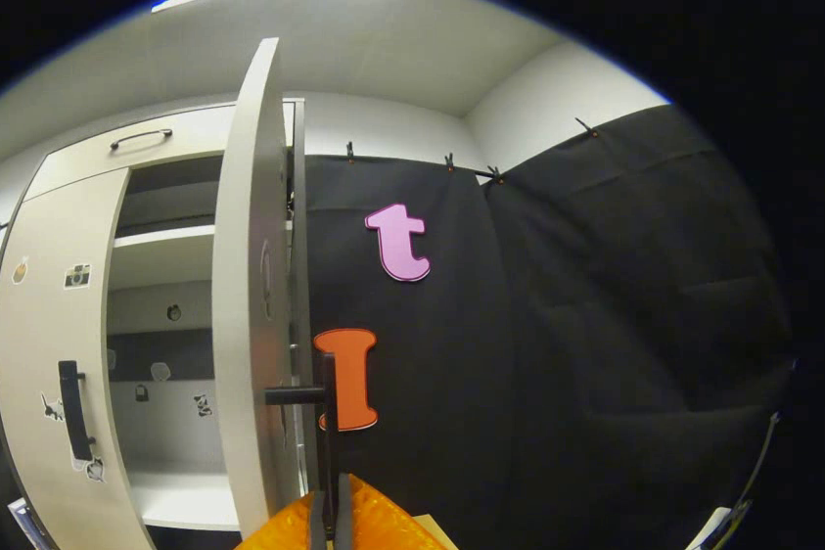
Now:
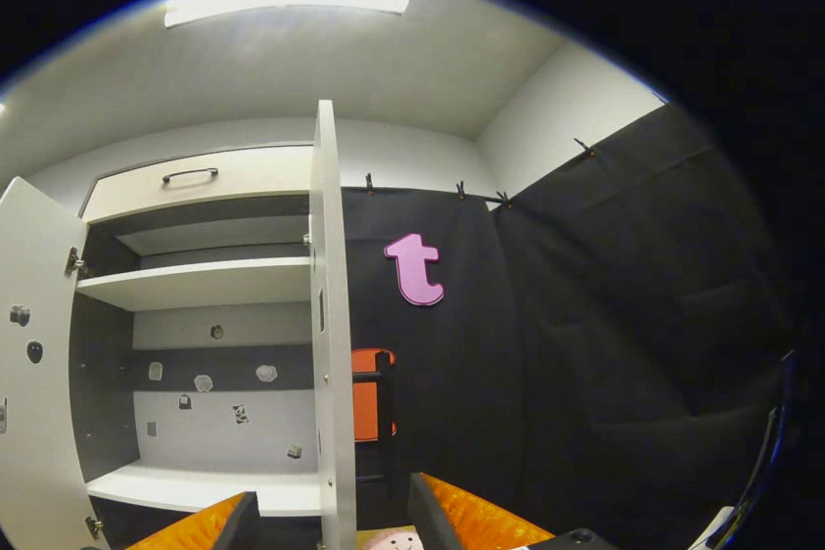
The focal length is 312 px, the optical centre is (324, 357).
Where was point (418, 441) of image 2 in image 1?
[399, 430]
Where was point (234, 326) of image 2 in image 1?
[192, 305]
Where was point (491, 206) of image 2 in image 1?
[482, 180]
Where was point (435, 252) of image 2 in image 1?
[420, 225]
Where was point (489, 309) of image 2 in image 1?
[479, 288]
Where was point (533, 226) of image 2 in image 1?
[528, 203]
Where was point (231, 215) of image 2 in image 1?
[186, 180]
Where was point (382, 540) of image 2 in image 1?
hidden
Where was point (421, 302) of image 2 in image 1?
[404, 278]
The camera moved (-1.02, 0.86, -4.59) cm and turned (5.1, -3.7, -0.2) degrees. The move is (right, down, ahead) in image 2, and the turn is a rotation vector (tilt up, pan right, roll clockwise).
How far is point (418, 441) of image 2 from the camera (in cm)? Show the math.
In image 1: (399, 430)
Lens distortion: too large to triangulate
Depth ≈ 44.6 cm
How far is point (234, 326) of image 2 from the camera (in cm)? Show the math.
In image 1: (192, 305)
Lens distortion: too large to triangulate
Depth ≈ 36.8 cm
